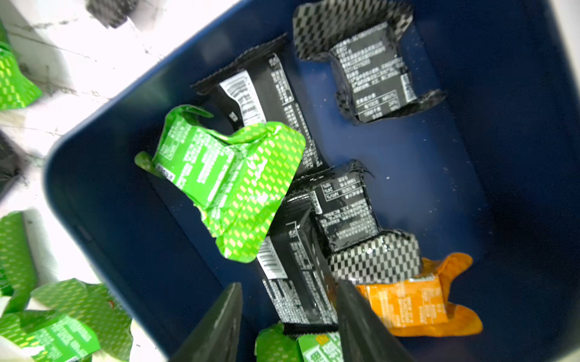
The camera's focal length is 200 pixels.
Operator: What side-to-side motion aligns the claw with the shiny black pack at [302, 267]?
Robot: 0.007 metres right.
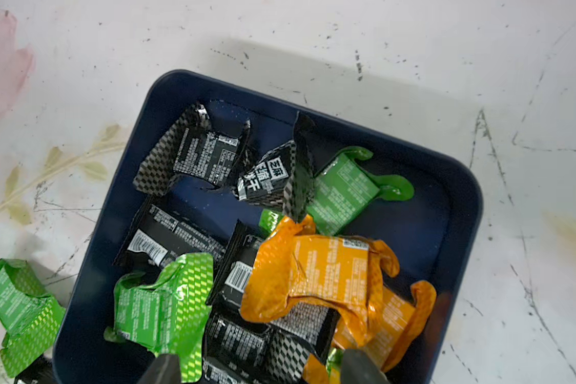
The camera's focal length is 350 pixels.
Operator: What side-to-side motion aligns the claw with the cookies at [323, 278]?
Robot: 0.034 metres right.
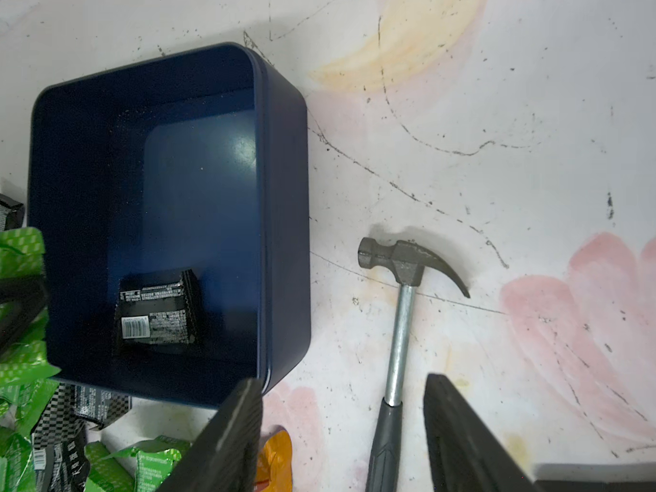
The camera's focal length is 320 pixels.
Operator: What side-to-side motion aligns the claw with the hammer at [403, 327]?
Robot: 0.036 metres right.
